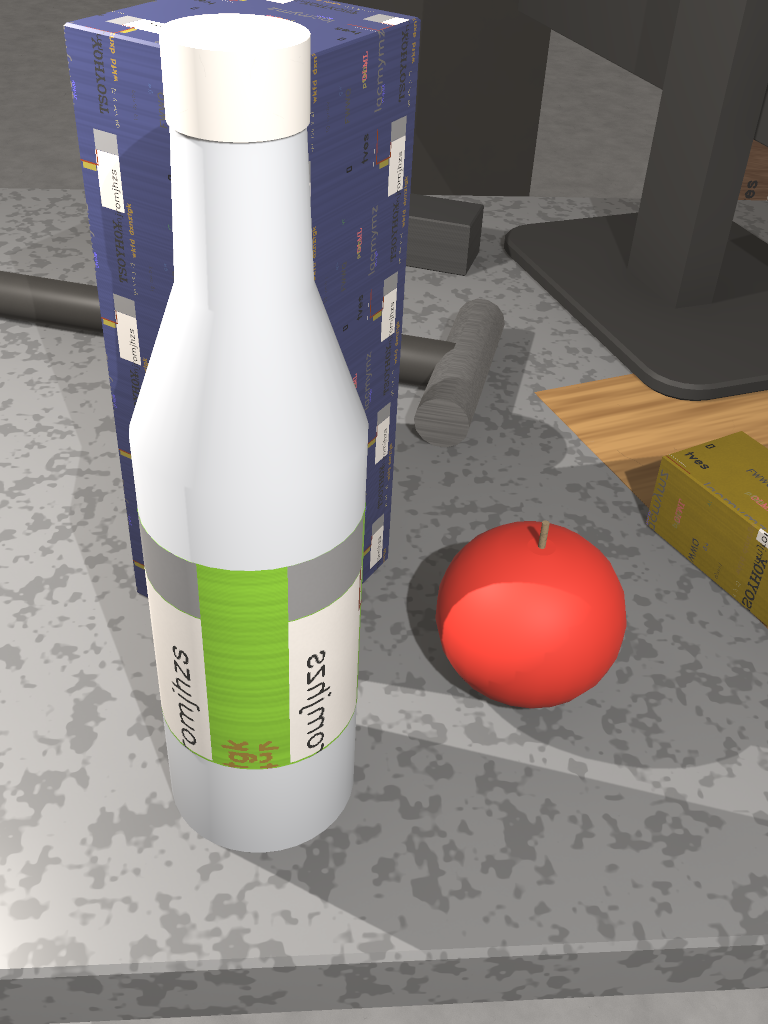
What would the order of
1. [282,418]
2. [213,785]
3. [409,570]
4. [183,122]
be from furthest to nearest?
[409,570]
[213,785]
[282,418]
[183,122]

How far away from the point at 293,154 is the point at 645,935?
0.239 m

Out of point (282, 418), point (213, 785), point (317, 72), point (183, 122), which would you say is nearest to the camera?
point (183, 122)

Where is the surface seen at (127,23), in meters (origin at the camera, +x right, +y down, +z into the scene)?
(-0.071, -0.135, 0.293)

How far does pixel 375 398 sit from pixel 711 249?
0.312 meters

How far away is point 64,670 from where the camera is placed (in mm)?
385

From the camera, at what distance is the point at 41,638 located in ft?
1.304

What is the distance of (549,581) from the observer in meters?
0.346

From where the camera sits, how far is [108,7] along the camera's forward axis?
410.9 centimetres

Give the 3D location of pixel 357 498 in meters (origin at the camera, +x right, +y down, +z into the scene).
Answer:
(-0.007, -0.003, 0.268)

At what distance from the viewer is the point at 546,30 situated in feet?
5.012

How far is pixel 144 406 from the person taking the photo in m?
0.252

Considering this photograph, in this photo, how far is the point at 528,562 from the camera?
1.151 ft

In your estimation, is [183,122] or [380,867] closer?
[183,122]

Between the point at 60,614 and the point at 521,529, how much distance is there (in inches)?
7.10

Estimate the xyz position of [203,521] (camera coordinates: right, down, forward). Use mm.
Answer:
(-43, 2, 250)

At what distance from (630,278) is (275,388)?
1.511ft

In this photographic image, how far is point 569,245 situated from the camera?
684 mm

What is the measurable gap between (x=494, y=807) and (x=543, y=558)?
0.272ft

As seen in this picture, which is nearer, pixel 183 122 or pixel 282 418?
pixel 183 122

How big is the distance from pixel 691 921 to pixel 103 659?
219 millimetres

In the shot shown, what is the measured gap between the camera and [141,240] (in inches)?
12.51

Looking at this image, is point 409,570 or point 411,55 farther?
point 409,570
